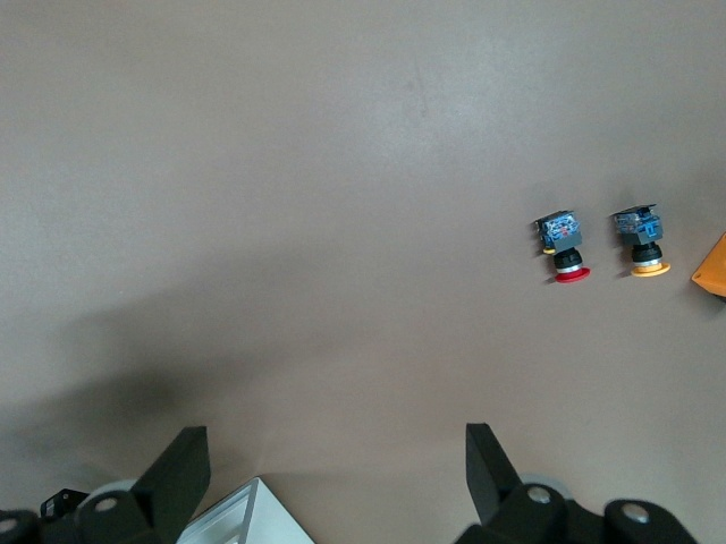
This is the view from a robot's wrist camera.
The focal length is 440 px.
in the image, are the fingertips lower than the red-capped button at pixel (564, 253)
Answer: Yes.
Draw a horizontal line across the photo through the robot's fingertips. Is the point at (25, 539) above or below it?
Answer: Below.
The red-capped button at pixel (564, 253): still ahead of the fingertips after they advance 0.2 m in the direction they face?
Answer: Yes.
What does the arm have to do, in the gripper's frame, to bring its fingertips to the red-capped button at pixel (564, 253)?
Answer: Right 9.4 in, then up 1.7 in, then forward 13.2 in.
